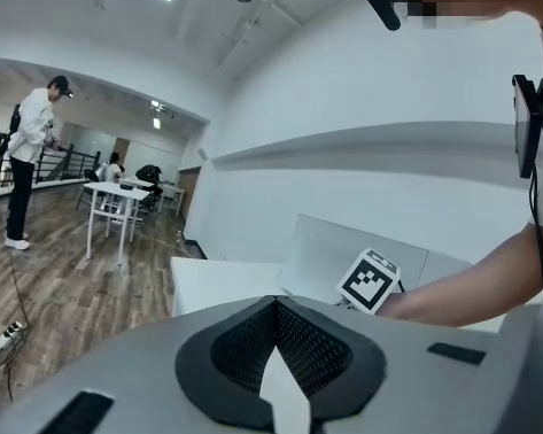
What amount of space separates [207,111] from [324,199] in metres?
2.709

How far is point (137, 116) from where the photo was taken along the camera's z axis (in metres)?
4.039

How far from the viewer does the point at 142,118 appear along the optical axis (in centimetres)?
415.4

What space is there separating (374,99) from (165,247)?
291.7cm

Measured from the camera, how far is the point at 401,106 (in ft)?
1.807

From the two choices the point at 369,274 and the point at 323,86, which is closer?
the point at 369,274

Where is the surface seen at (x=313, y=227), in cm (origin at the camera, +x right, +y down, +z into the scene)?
(12.2, 3.2, 49.1)

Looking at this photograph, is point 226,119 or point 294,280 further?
point 226,119

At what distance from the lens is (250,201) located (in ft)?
5.595

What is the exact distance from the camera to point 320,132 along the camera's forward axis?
2.953 ft

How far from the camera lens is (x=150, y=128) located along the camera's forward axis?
14.253 ft

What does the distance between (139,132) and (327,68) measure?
5.710m

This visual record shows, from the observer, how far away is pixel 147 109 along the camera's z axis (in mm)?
4133

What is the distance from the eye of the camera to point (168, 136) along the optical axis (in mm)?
4667

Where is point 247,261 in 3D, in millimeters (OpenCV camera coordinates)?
(-218, 400, 1533)

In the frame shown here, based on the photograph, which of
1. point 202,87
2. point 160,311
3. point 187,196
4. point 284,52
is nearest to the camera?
point 160,311

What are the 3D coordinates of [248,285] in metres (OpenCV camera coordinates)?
(-0.074, 0.219, 0.533)

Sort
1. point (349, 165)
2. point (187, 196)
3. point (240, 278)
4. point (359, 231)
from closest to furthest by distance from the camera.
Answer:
point (359, 231) → point (240, 278) → point (349, 165) → point (187, 196)

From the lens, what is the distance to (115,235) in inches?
81.79

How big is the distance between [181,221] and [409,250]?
4727 mm

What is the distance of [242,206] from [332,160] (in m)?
1.082

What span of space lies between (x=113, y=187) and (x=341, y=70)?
2364 millimetres
